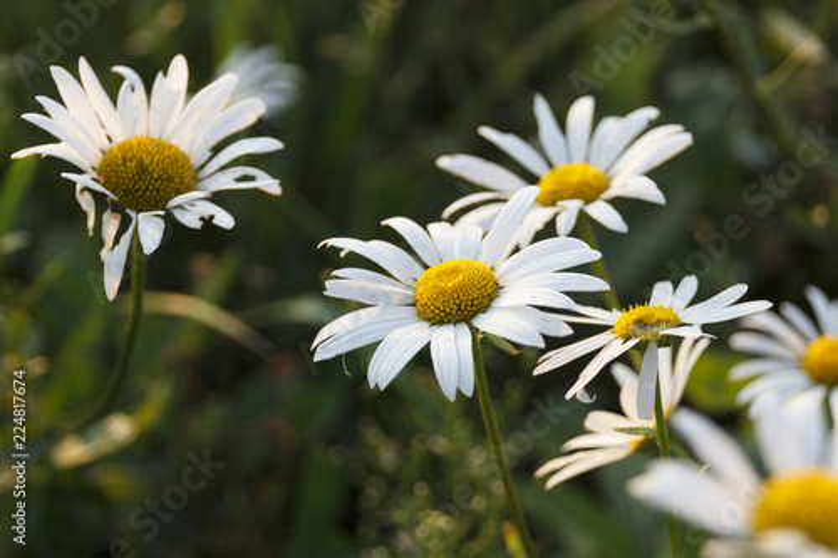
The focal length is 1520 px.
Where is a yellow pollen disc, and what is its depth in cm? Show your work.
Location: (146, 173)
Endpoints: (99, 171), (196, 175)
Size in pixels = √((196 − 99)² + (175 − 171)²) = 97 px
Real size ≈ 1.7 cm
Depth = focal length × real size ÷ size in pixels = 1520 × 1.7 ÷ 97 = 26.6 cm
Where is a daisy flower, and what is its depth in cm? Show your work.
Location: (453, 295)
Endpoints: (315, 339), (597, 255)
Size in pixels = √((597 − 315)² + (339 − 255)²) = 294 px
Real size ≈ 4.8 cm
Depth = focal length × real size ÷ size in pixels = 1520 × 4.8 ÷ 294 = 24.8 cm
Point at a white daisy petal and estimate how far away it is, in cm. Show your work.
Location: (361, 329)
Endpoints: (312, 347), (414, 309)
Size in pixels = √((414 − 312)² + (347 − 309)²) = 109 px
Real size ≈ 1.8 cm
Depth = focal length × real size ÷ size in pixels = 1520 × 1.8 ÷ 109 = 25.1 cm
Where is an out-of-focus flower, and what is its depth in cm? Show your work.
Location: (570, 168)
Endpoints: (446, 208), (691, 141)
Size in pixels = √((691 − 446)² + (208 − 141)²) = 254 px
Real size ≈ 4.9 cm
Depth = focal length × real size ÷ size in pixels = 1520 × 4.9 ÷ 254 = 29.3 cm
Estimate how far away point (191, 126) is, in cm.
28.0
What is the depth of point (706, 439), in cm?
18.1
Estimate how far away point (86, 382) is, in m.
0.40
